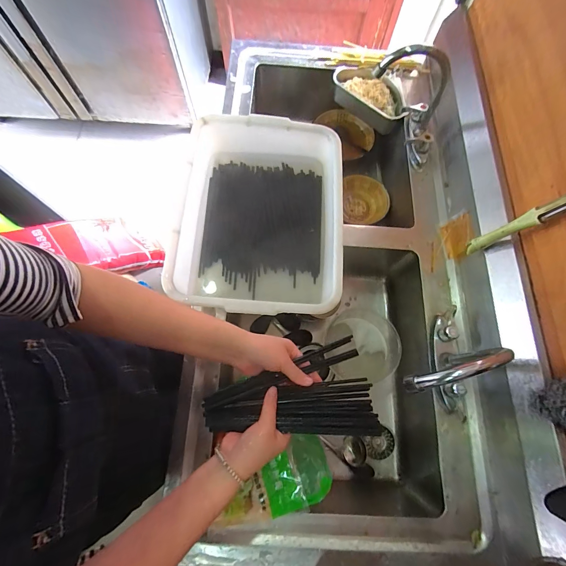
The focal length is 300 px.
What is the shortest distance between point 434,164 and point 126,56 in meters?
1.205

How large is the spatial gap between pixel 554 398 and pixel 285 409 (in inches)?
14.24

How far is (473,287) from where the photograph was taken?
60.3 centimetres

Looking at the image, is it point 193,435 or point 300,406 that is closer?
point 300,406

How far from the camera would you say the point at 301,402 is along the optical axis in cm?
42.2

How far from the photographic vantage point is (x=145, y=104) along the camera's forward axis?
1.324 meters

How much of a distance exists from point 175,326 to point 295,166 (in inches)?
18.12

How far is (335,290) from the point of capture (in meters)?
0.508

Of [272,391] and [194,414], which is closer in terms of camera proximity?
[272,391]

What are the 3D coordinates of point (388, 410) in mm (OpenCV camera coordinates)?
(254, 308, 719)

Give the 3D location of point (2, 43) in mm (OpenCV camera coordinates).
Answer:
(-1054, -899, 1119)

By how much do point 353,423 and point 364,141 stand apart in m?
0.866

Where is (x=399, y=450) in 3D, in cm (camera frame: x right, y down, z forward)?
(26.9, 38.8, 69.1)

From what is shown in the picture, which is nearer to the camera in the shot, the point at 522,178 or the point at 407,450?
the point at 522,178

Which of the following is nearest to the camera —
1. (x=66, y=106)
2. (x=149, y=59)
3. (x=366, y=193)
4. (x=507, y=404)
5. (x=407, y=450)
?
(x=507, y=404)

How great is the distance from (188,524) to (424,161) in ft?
2.624

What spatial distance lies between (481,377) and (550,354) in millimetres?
116

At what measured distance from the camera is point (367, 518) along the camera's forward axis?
0.486 m

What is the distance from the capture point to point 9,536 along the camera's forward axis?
0.587 feet

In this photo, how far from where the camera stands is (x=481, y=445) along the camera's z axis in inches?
20.53

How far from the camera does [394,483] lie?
64.1cm

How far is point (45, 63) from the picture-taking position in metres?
1.175

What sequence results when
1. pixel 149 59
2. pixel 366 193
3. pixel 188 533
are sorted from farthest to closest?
pixel 149 59 > pixel 366 193 > pixel 188 533
